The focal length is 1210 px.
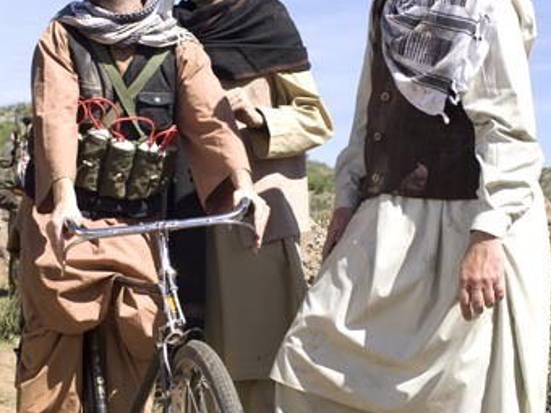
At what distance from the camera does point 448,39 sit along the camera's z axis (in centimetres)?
371

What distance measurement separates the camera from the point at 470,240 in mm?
3648

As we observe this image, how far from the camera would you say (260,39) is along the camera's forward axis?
462 cm

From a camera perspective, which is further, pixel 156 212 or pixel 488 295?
pixel 156 212

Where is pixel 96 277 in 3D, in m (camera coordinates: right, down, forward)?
(-0.61, 0.24, 4.10)

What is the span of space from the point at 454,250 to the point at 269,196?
998 mm

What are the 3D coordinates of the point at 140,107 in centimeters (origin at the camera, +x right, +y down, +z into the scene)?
(-47, -34, 420)

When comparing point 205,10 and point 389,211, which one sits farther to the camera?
point 205,10

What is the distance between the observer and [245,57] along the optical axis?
4587mm

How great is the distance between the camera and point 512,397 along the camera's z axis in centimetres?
376

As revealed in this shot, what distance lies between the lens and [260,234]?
13.5 ft

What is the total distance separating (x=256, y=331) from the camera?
175 inches

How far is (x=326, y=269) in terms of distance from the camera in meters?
3.99

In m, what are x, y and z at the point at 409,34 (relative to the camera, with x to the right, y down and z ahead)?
(0.42, -0.54, 3.82)

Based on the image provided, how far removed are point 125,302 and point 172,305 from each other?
60cm

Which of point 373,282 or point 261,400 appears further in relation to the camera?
point 261,400

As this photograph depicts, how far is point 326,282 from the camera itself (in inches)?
155

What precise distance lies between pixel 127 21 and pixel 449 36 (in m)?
1.13

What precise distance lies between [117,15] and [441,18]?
1.12 metres

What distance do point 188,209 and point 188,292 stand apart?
1.00ft

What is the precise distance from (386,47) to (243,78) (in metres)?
0.82
